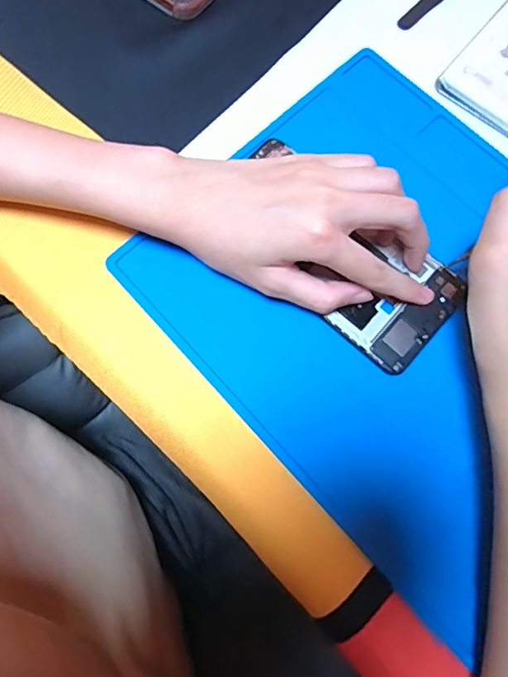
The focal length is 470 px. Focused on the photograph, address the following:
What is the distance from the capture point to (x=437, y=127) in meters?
0.308

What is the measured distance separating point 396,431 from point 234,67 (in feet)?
0.811

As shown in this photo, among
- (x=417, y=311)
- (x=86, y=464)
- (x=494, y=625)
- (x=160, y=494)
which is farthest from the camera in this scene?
(x=160, y=494)

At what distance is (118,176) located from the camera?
0.787ft

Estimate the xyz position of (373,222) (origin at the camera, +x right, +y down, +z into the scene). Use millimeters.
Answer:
(59, -59, 243)

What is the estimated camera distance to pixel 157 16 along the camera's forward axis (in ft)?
1.038

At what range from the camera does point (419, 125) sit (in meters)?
0.309

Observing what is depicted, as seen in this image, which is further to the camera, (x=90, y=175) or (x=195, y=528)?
(x=195, y=528)

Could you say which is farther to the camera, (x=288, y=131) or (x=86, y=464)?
(x=86, y=464)

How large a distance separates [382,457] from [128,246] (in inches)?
7.34

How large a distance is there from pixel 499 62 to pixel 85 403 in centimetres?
47.8

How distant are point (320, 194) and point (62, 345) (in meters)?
0.177

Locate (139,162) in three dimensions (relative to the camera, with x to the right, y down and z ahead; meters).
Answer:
(-0.062, -0.095, 0.244)

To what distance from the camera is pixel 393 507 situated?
25.3cm

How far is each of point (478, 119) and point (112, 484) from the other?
1.299ft

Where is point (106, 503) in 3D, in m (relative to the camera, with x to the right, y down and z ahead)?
(-0.129, 0.142, 0.403)

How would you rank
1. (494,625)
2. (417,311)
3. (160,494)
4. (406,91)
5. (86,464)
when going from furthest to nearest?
(160,494)
(86,464)
(406,91)
(417,311)
(494,625)

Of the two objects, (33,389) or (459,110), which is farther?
(33,389)

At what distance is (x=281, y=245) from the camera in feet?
0.767

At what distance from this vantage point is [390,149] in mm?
308

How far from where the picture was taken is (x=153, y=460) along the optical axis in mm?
482

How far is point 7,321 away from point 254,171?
320mm

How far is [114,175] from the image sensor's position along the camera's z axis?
0.788 feet
